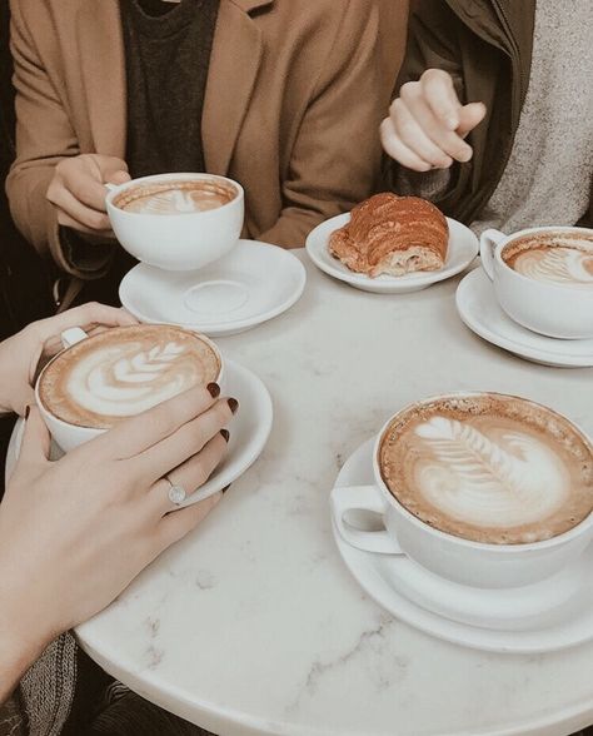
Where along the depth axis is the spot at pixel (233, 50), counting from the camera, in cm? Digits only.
103.6
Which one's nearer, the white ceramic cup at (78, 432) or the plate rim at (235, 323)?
white ceramic cup
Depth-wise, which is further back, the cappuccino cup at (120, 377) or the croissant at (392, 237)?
croissant
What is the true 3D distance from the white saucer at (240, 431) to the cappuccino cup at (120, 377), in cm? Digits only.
8.2
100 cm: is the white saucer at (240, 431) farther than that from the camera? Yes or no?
No
